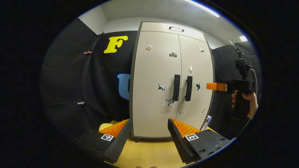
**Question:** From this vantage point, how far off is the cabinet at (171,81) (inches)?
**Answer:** About 15.1 in.

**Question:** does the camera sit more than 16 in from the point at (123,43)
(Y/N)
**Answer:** Y

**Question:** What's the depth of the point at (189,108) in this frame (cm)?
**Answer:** 38.4 cm from the camera.

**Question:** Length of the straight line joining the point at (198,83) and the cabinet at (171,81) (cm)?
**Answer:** The distance is about 17.1 cm.

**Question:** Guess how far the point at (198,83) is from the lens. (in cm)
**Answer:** Around 37.5 cm.

